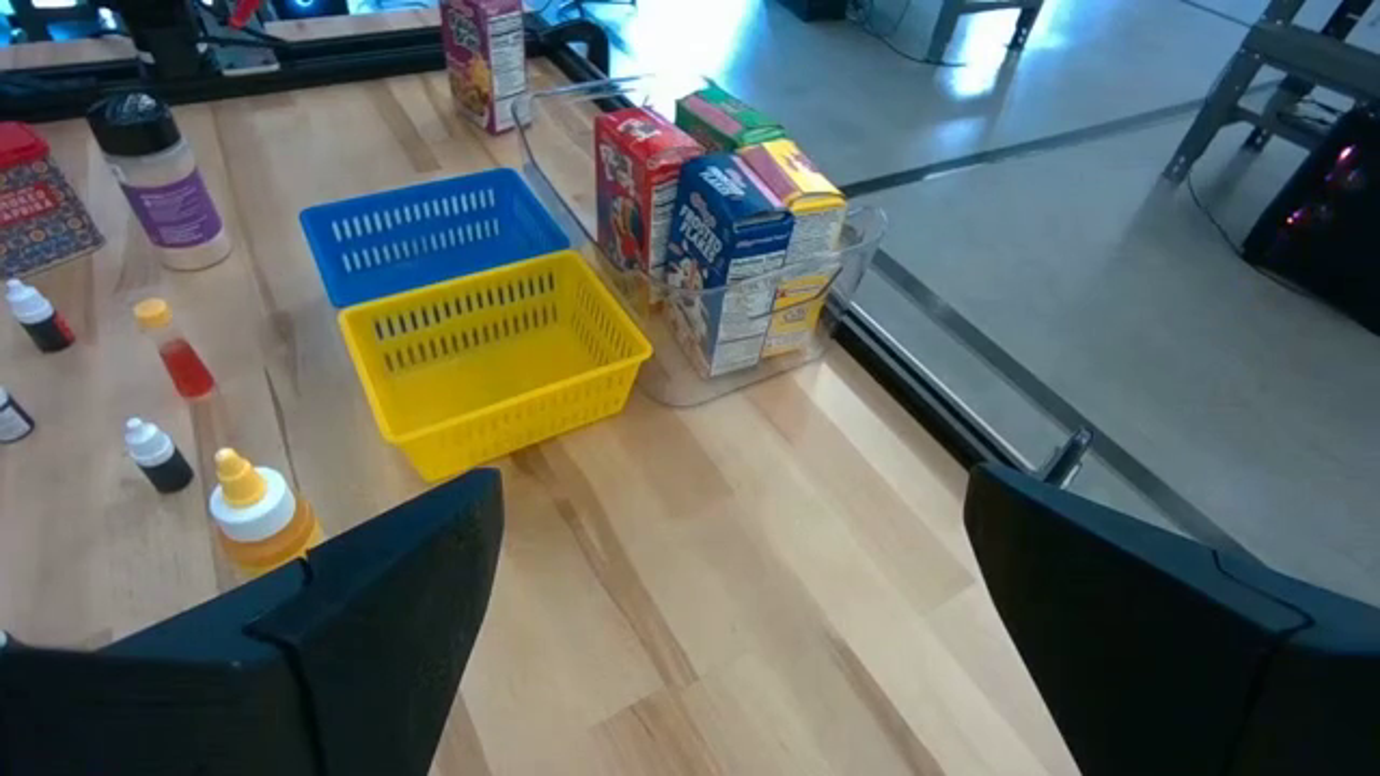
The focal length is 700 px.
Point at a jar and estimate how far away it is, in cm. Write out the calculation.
Pixel: (145, 149)
Opposite edges: (127, 197), (195, 163)
Apparent size = sqrt((195 - 127)^2 + (197 - 163)^2) = 76 px
Physical size ≈ 4.7 cm
Depth = focal length * physical size / apparent size = 700 * 4.7 / 76 = 43.3 cm
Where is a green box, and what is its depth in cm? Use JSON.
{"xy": [716, 117], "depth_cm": 46.4}
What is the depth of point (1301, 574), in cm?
144.1
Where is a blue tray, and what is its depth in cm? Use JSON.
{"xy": [404, 238], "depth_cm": 51.0}
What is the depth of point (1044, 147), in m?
2.717
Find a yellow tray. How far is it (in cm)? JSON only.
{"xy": [501, 354], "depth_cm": 46.8}
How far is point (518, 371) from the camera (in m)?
0.460
